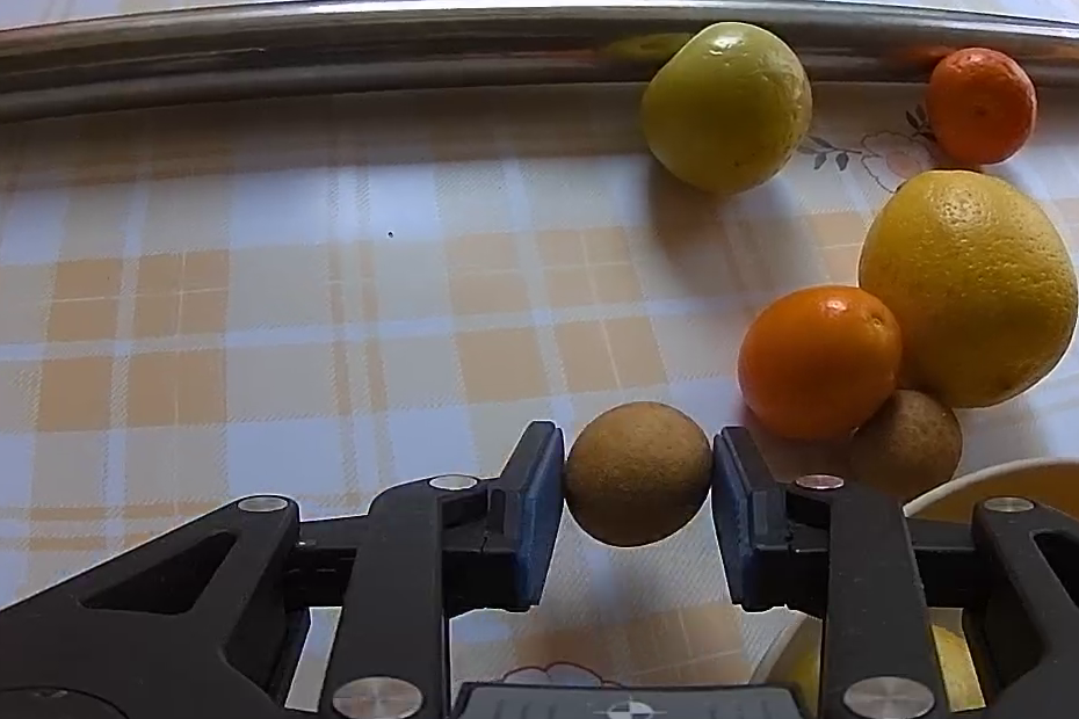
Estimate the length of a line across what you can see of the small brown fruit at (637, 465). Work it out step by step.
True size: about 2.4 cm
Opposite edges: (637, 402), (637, 545)
Apparent size = 545 - 402 = 143 px
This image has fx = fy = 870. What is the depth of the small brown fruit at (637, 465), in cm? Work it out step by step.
Depth = focal length * true size / apparent size = 870 * 2.4 / 143 = 14.6 cm
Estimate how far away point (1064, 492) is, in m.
0.187
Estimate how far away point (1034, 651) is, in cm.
6.7
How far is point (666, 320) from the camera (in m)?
0.224
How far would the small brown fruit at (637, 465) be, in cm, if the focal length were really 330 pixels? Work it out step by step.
Depth = focal length * true size / apparent size = 330 * 2.4 / 143 = 5.5 cm
